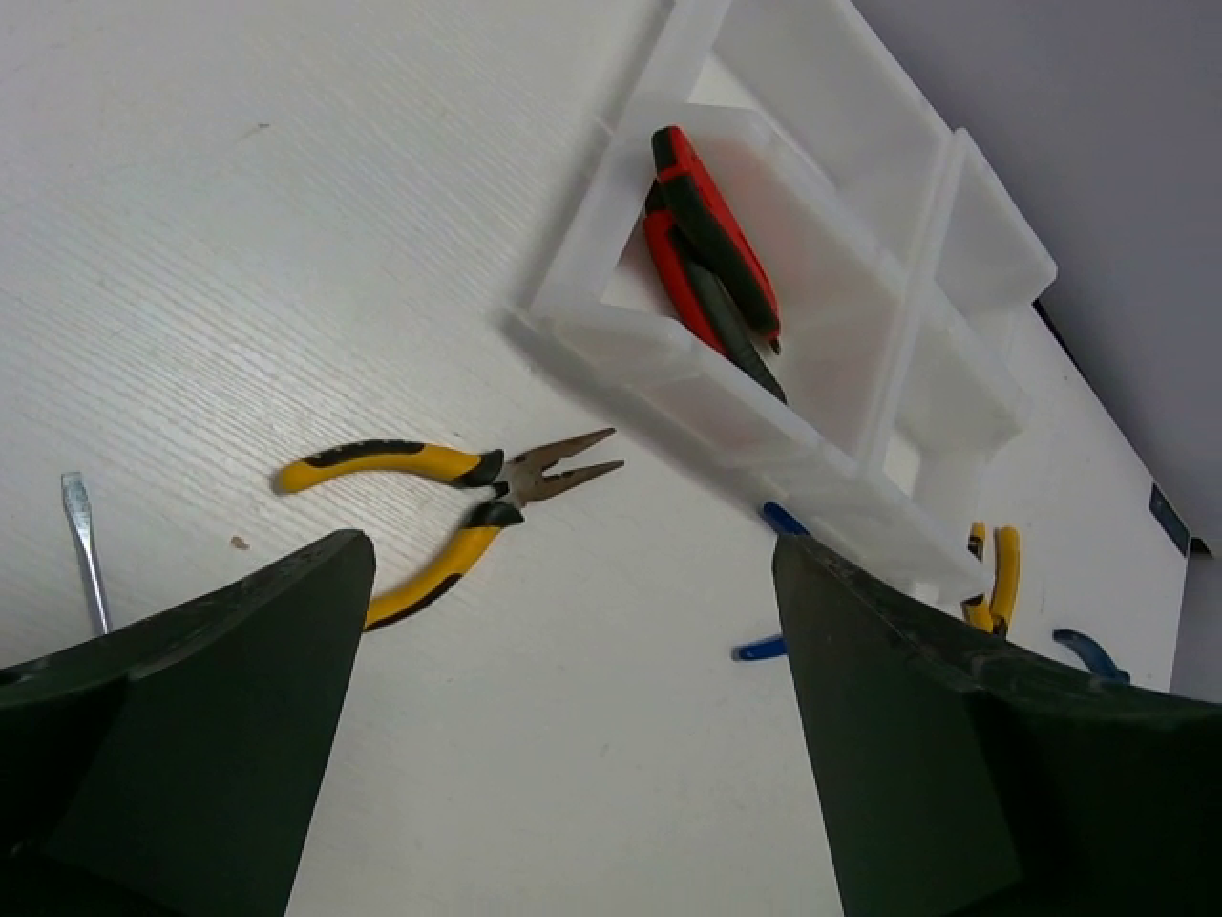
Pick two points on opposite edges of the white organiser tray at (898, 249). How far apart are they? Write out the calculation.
True size: about 25.5 cm
Edges: (729, 489), (924, 99)
Size in pixels = sqrt((924 - 729)^2 + (489 - 99)^2) = 436 px
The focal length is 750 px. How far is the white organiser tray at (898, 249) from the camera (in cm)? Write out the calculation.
Distance = focal length * true size / size in pixels = 750 * 25.5 / 436 = 43.9 cm
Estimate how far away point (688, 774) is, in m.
0.401
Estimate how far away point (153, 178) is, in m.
0.280
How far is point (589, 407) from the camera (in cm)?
38.4
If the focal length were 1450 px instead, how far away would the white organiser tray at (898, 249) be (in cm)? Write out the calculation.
Distance = focal length * true size / size in pixels = 1450 * 25.5 / 436 = 84.8 cm
